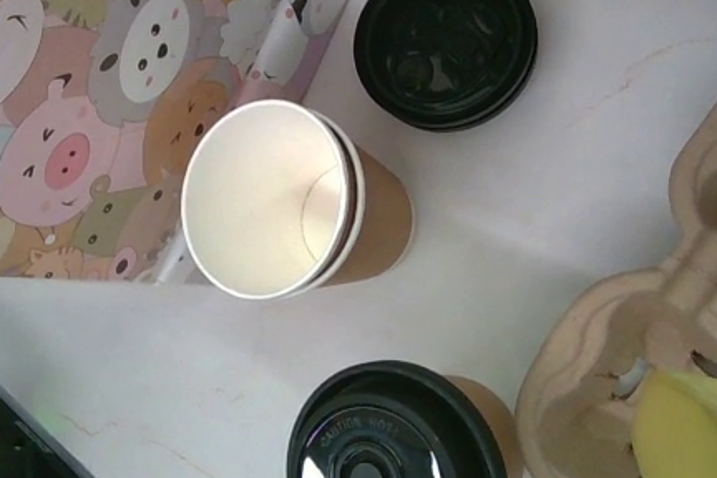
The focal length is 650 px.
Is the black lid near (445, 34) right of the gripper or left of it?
Right
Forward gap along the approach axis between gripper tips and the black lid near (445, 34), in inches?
10.6 in
